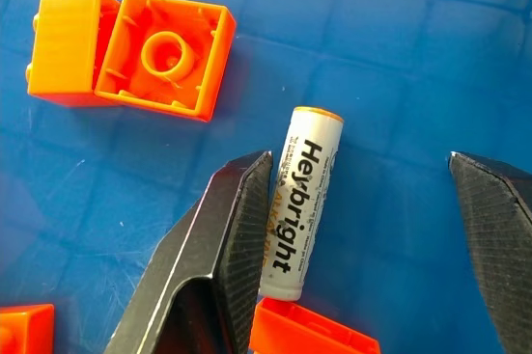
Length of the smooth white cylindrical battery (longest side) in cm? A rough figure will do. Roughly 5 cm.
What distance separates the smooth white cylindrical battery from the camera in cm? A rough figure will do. Somewhere near 10 cm.
